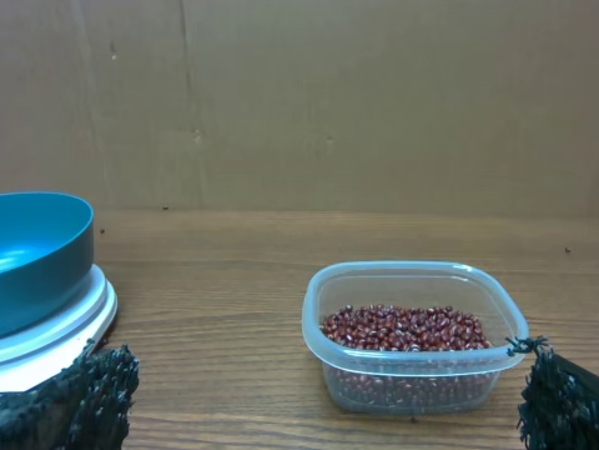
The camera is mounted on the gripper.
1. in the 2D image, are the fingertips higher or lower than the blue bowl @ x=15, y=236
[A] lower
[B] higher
A
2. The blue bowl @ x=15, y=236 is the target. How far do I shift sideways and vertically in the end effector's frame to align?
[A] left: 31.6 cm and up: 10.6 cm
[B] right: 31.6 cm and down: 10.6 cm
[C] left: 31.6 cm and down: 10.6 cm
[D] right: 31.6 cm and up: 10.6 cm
C
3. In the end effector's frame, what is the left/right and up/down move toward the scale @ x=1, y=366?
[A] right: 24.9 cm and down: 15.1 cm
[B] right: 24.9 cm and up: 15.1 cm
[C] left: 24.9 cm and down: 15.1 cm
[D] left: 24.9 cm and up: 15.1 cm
C
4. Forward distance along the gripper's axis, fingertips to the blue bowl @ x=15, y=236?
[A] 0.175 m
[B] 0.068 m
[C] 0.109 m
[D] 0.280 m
D
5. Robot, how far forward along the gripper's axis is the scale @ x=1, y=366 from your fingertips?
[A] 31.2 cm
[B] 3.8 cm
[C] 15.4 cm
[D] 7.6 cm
C
